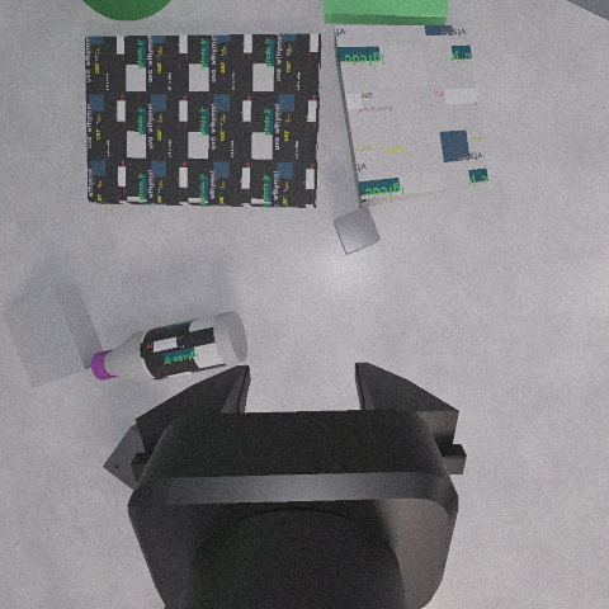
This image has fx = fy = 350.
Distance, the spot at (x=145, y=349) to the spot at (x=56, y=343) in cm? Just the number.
11.7

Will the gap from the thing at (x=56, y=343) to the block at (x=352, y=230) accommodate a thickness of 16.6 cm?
Yes.

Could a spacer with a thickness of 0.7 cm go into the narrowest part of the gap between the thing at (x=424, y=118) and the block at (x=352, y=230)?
No.

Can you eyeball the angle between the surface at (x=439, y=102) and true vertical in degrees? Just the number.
72

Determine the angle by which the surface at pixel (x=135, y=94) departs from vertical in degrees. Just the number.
90

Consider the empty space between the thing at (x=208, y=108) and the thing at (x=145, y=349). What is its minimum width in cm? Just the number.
11.2

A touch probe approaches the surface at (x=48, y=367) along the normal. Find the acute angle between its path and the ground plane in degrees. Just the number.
70

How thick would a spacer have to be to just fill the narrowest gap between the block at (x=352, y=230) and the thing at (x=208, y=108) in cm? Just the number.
2.6

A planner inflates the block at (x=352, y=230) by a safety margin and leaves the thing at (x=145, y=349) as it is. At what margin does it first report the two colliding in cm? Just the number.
13.0

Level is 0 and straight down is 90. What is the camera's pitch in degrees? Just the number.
83

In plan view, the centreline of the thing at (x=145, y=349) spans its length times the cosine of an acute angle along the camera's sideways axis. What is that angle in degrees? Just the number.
13

